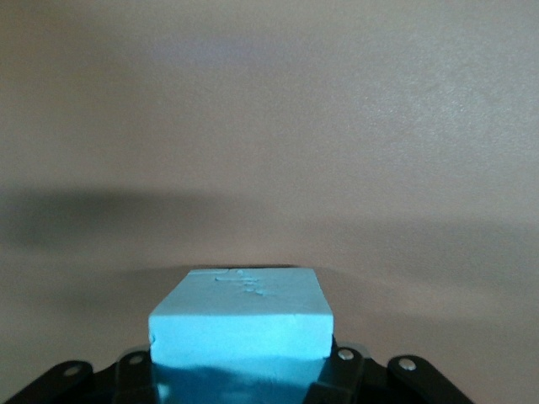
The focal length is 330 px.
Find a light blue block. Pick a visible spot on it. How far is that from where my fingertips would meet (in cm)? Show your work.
Where the fingertips would meet: at (250, 321), depth ≈ 16.4 cm
Light blue block: at (240, 336), depth ≈ 10.7 cm
Ahead = object depth - fingertip depth = 10.7 - 16.4 = -5.7 cm
Right of the fingertips ≈ 0.1 cm
Down from the fingertips ≈ -1.6 cm
Total distance = √(ahead² + right² + down²) = √((-5.7)² + 0.1² + (-1.6)²) = 5.9 cm
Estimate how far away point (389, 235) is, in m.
0.174
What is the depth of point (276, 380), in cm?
10.9
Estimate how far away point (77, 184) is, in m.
0.178
